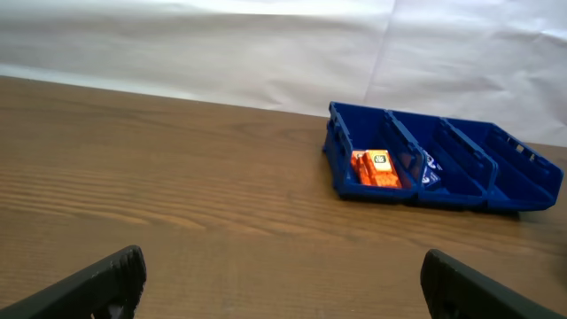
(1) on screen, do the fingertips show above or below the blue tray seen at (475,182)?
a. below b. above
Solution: a. below
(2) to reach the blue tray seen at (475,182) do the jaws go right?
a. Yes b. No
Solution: a. Yes
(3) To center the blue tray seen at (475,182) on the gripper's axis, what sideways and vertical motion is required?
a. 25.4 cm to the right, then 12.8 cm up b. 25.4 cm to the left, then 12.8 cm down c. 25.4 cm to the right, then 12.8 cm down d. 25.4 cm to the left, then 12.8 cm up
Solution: c. 25.4 cm to the right, then 12.8 cm down
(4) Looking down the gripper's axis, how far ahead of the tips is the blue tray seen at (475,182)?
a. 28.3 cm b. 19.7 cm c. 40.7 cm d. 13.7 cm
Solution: a. 28.3 cm
